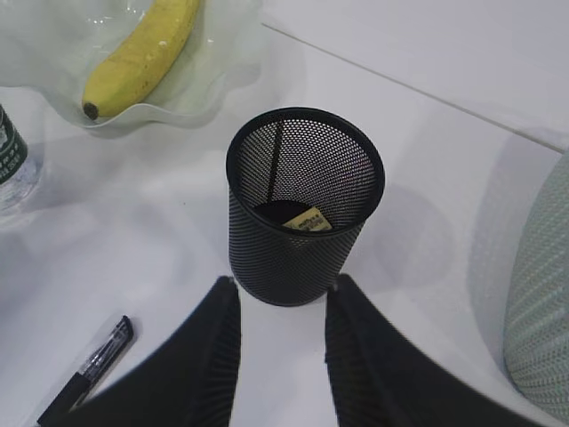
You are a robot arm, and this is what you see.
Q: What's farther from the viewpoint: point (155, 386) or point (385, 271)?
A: point (385, 271)
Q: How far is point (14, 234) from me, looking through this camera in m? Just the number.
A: 0.298
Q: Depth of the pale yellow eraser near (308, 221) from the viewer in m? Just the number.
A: 0.306
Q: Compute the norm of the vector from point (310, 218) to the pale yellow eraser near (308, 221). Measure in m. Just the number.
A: 0.004
